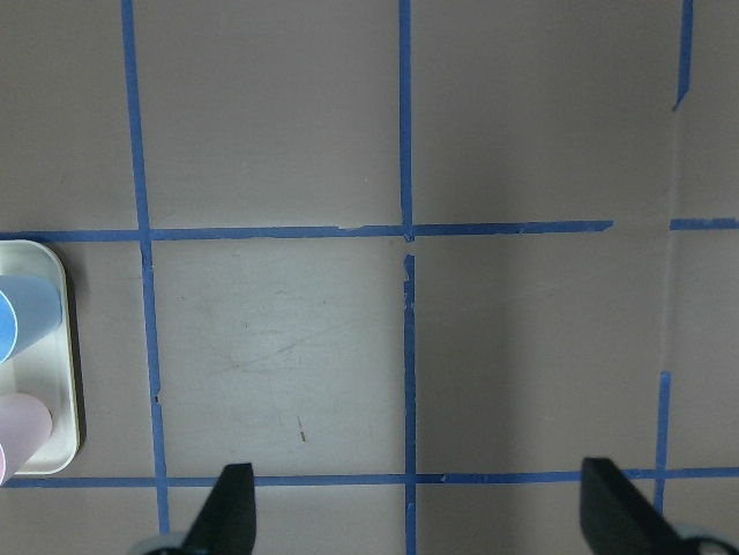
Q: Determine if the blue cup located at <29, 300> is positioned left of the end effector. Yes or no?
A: yes
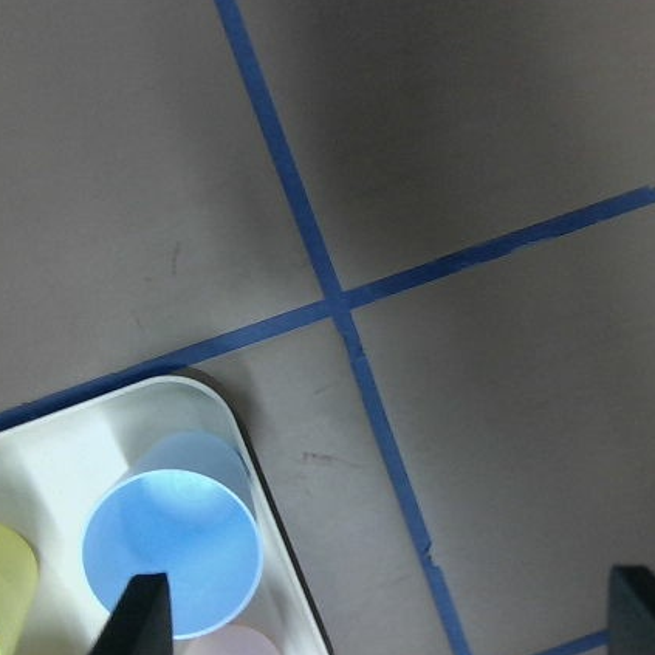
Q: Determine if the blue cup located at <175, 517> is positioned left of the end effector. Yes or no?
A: yes
